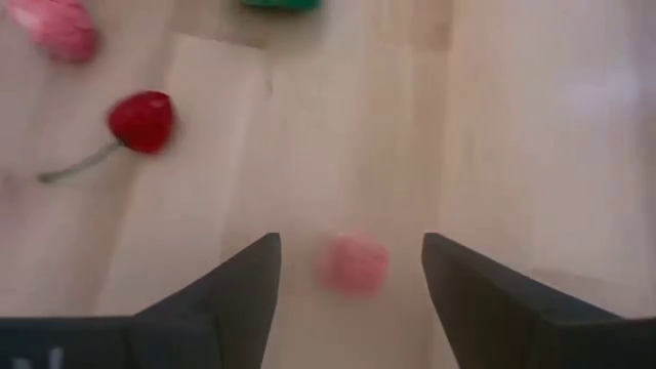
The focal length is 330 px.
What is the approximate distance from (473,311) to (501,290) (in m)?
0.013

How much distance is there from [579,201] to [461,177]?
6.4 cm

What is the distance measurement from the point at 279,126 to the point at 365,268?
0.075 meters

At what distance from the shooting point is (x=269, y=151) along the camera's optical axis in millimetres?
152

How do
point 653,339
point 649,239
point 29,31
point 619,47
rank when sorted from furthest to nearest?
1. point 619,47
2. point 649,239
3. point 29,31
4. point 653,339

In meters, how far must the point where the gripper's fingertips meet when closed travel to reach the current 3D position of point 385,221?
0.046

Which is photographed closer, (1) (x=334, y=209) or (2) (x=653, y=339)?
(2) (x=653, y=339)

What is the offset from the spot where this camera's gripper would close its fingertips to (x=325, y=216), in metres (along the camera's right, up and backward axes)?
(-0.011, 0.005, -0.040)

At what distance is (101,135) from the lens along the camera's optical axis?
0.474ft

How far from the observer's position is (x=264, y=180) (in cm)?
14.9

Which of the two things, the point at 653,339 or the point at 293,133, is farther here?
the point at 293,133

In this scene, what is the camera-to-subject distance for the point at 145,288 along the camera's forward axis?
0.439 feet

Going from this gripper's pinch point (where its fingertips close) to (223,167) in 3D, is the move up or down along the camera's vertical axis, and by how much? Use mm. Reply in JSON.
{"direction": "up", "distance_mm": 27}

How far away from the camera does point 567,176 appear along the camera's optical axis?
0.555ft

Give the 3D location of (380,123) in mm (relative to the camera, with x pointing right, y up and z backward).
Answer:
(27, 31, -163)

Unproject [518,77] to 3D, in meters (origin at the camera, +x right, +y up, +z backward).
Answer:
(0.105, 0.060, -0.179)

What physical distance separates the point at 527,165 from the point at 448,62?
0.067 m

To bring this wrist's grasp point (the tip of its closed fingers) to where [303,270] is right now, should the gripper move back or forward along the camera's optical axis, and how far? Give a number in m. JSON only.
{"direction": "forward", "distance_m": 0.034}

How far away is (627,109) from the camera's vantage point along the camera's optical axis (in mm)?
184

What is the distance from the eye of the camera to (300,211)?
5.84 inches

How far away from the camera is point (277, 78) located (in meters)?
0.161

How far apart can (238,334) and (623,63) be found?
24.9 centimetres

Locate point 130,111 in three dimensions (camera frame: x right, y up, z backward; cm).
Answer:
(-7.6, 2.9, -12.8)

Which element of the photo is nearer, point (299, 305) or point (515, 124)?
point (299, 305)

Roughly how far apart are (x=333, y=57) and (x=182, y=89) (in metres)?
0.074

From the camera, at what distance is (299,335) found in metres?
0.137

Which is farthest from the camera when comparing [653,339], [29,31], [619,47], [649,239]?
[619,47]
